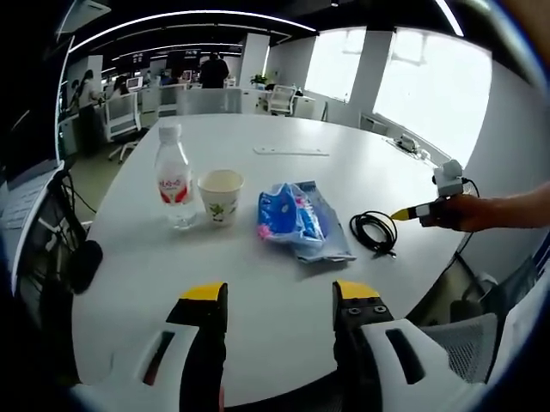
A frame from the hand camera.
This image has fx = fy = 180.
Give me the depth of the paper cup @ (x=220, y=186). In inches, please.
11.9 in.
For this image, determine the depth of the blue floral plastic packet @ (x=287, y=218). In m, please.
0.308 m.
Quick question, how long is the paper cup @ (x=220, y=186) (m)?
0.093 m.
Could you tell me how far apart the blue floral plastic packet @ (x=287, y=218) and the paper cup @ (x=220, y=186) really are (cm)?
12.8 cm.
